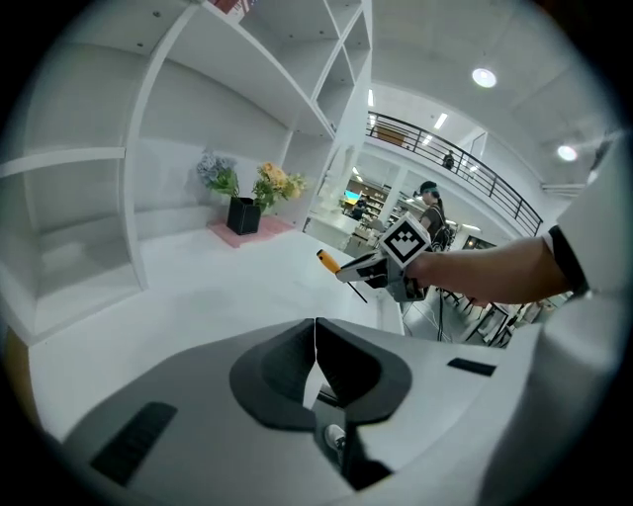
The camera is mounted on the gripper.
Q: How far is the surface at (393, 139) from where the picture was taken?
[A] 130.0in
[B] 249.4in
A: [A]
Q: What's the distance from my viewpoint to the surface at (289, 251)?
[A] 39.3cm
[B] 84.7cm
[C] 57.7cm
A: [C]
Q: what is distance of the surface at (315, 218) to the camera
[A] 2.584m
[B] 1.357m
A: [B]
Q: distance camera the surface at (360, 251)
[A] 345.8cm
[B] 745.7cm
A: [A]
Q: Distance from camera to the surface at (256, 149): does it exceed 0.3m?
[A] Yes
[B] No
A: [A]
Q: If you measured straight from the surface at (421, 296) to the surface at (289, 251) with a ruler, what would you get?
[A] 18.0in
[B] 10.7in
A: [A]
